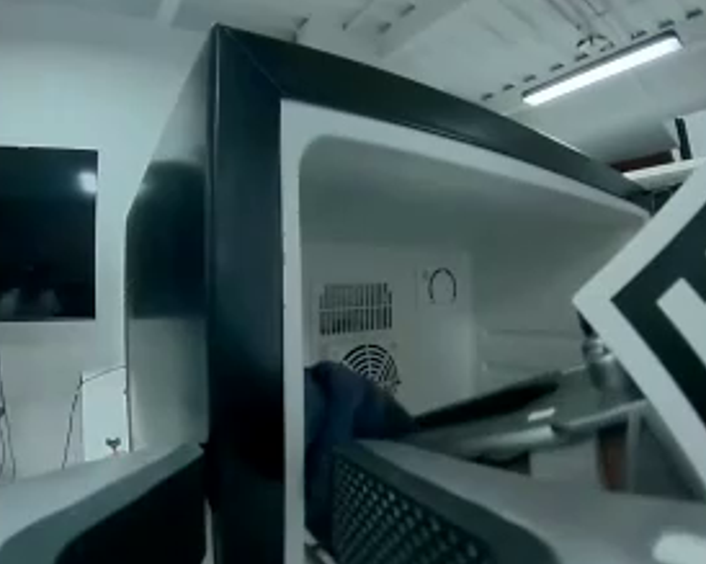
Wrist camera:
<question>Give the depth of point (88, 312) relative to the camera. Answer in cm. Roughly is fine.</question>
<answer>The camera is separated from point (88, 312) by 130 centimetres.</answer>
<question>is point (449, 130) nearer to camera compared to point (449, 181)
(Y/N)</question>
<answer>Y</answer>
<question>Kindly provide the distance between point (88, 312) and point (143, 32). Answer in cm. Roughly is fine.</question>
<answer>distance from point (88, 312) to point (143, 32) is roughly 169 centimetres</answer>
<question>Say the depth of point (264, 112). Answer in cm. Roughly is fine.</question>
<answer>Looking through the camera, point (264, 112) is about 10 centimetres away.</answer>
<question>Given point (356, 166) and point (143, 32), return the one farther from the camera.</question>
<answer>Checking point (356, 166) against point (143, 32), the farther from the camera turns out to be point (143, 32).</answer>
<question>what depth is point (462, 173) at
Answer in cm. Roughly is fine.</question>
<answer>Along the camera's viewing axis, point (462, 173) is 17 centimetres out.</answer>
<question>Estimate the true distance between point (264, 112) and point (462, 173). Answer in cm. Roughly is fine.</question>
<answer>As the crow flies, point (264, 112) to point (462, 173) is 10 centimetres.</answer>
